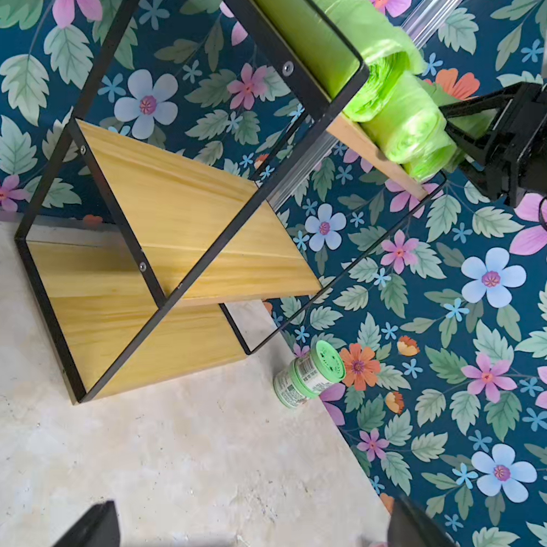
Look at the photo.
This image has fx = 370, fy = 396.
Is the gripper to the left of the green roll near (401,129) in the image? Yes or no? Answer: Yes.
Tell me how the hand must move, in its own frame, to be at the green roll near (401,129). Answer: Right: 4.0 in, up: 3.1 in, forward: 9.2 in.
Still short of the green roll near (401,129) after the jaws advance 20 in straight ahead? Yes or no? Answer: No.
